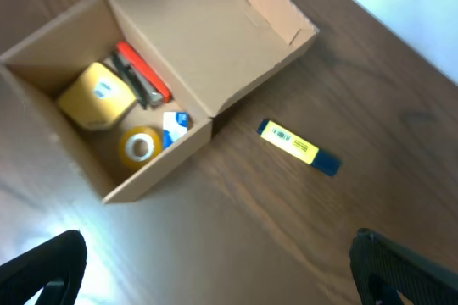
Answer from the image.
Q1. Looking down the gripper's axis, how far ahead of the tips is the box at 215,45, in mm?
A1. 249 mm.

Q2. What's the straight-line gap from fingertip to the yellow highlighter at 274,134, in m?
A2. 0.285 m.

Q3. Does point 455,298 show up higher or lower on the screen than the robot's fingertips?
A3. Lower.

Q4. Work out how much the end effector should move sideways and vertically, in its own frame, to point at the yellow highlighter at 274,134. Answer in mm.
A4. 77 mm to the right; 59 mm down.

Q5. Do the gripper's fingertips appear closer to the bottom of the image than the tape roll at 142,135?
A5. Yes.

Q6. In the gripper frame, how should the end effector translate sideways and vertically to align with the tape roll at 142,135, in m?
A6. 0.094 m to the left; 0.057 m down.

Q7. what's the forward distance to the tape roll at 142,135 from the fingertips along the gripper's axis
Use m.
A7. 0.258 m.

